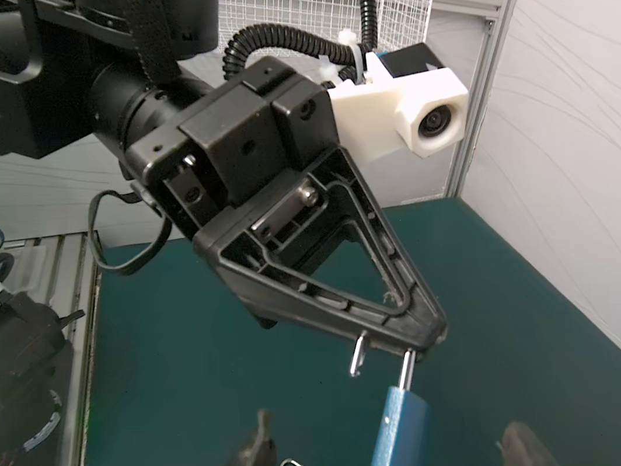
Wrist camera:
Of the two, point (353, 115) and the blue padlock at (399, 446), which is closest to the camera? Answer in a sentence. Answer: The blue padlock at (399, 446) is nearer.
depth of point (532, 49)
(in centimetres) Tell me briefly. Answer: Around 66.0 centimetres.
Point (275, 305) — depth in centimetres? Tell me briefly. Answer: 14.6 centimetres from the camera.
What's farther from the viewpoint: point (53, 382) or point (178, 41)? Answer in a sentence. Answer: Point (53, 382) is the more distant one.
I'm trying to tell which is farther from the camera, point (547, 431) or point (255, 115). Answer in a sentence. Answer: My answer is point (547, 431).
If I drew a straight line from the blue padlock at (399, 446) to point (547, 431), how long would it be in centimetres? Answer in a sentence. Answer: It's about 47.3 centimetres.
